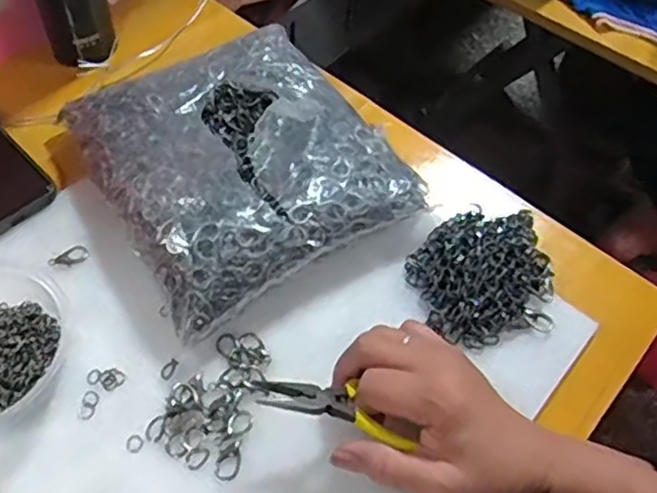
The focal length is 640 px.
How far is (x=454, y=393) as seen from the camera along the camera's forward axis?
1.266 ft

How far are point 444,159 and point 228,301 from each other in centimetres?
25.0

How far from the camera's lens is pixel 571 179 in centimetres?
106.7

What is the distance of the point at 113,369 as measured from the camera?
1.475 ft

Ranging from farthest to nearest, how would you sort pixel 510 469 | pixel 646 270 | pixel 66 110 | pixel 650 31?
pixel 646 270 → pixel 650 31 → pixel 66 110 → pixel 510 469

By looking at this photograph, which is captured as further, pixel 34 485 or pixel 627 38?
pixel 627 38

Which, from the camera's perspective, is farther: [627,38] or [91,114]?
[627,38]

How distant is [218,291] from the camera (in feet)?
1.47

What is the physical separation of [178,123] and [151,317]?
0.550 ft

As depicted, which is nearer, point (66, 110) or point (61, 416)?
point (61, 416)

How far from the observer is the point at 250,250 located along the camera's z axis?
0.45 metres

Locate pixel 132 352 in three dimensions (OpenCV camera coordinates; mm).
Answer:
(-138, 73, 458)

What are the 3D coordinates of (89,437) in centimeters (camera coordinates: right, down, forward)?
(-15.5, 12.2, 42.6)

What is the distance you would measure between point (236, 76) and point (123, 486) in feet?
1.12

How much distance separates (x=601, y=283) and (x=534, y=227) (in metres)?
0.07

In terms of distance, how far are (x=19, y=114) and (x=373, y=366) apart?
43.1 centimetres

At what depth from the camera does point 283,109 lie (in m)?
0.51

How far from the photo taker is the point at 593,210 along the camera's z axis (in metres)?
1.06

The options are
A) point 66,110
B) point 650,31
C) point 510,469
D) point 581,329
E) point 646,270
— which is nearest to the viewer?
point 510,469

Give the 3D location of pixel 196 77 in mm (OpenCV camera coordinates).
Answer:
(-120, -153, 562)

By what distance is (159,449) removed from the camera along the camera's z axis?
0.42 metres

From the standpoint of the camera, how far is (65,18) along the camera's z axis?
59.4 centimetres

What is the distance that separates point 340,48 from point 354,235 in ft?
2.33
